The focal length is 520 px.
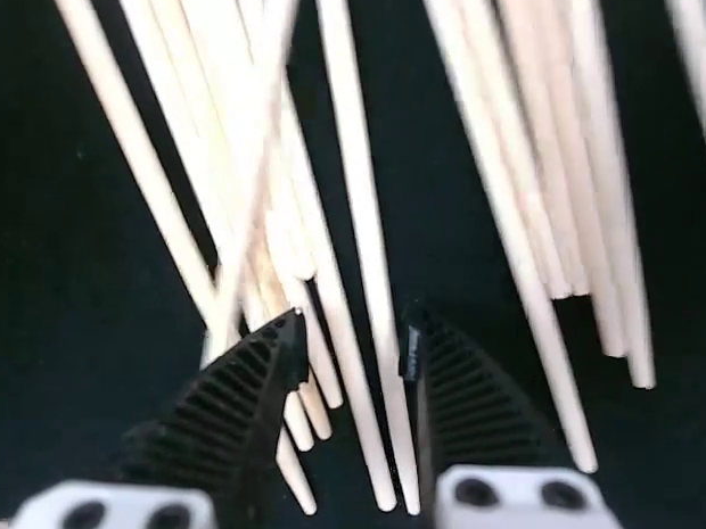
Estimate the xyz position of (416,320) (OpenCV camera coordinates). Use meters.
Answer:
(0.015, 0.013, 0.124)

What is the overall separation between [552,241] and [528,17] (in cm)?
5.1

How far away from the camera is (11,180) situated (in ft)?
0.375

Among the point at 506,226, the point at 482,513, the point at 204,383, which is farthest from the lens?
the point at 506,226

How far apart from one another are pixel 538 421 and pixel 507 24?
0.079m

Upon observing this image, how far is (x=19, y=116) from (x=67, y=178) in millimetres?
15

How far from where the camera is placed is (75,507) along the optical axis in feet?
0.238

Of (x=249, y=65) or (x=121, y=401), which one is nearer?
(x=249, y=65)

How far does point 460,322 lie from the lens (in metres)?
0.135

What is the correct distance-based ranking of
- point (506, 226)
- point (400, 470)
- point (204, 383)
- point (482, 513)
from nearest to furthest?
point (482, 513)
point (204, 383)
point (506, 226)
point (400, 470)

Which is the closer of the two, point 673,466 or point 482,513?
point 482,513

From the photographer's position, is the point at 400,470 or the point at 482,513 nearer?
the point at 482,513

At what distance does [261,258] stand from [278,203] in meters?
0.015

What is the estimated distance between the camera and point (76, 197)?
0.117m

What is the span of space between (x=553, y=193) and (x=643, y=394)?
0.220 ft

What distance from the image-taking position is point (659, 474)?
15.9 cm

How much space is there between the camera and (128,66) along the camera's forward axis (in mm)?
108

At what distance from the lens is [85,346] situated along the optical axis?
131 millimetres

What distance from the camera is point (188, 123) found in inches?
4.48

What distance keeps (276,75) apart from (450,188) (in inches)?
1.82

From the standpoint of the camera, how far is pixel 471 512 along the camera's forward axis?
7.2 centimetres

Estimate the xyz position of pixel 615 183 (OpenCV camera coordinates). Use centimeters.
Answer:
(6.1, -1.9, 12.2)

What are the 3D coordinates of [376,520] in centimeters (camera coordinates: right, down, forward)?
(0.7, 8.0, 16.3)
